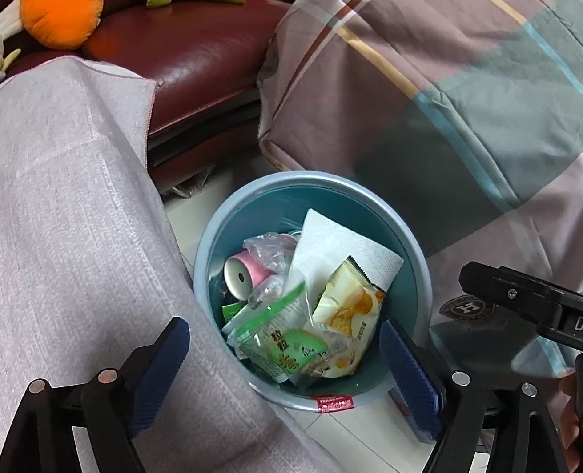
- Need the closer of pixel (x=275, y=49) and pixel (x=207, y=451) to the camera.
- pixel (x=207, y=451)
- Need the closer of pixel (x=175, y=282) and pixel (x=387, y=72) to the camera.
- pixel (x=175, y=282)
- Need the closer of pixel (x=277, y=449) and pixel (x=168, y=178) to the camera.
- pixel (x=277, y=449)
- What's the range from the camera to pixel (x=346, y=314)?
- roughly 25.4cm
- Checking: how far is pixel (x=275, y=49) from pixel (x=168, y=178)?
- roughly 35.3cm
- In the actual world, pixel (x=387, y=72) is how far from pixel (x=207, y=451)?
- roughly 36.5cm
